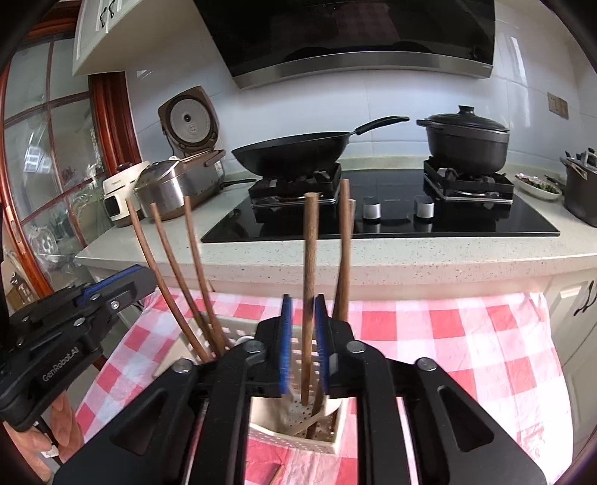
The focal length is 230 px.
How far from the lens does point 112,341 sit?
3.659ft

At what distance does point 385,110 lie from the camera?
665mm

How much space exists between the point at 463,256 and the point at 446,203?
20.4 cm

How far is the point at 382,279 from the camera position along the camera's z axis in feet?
1.04

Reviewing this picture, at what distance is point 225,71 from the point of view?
2.259ft

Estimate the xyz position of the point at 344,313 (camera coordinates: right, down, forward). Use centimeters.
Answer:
(3.1, 4.5, 15.0)

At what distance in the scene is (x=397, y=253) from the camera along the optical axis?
0.32 m

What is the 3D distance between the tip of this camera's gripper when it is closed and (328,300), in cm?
25.1

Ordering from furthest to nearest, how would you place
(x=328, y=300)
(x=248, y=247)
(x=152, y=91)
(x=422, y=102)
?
(x=152, y=91) → (x=422, y=102) → (x=248, y=247) → (x=328, y=300)

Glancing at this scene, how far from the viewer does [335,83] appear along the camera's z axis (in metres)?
0.65

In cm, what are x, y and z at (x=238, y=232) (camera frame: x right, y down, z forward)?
(-12.7, -3.0, 46.5)

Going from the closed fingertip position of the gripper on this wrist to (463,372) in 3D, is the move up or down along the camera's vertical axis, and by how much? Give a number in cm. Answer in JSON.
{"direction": "down", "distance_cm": 13.0}

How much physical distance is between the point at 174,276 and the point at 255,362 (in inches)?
17.39

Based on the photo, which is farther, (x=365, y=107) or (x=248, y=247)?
(x=365, y=107)

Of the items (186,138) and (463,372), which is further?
(186,138)

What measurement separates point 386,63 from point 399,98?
0.492ft

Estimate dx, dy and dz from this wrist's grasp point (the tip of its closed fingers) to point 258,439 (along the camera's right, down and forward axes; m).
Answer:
(-0.050, 0.187, 0.065)

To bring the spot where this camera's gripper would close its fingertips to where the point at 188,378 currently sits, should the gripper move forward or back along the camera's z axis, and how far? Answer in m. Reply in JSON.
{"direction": "back", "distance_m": 0.066}

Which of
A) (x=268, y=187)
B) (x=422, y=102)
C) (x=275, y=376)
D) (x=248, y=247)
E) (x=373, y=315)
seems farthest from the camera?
(x=422, y=102)

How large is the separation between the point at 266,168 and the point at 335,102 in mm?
429

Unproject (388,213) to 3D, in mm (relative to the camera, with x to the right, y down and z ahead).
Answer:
(172, -64, 421)

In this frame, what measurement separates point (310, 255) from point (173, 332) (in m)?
0.39

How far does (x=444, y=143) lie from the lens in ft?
1.34

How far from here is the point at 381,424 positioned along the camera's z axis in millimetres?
45

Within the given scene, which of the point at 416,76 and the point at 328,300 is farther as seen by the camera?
the point at 416,76

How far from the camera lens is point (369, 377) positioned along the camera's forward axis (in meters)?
0.06

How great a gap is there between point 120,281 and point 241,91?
88.9 centimetres
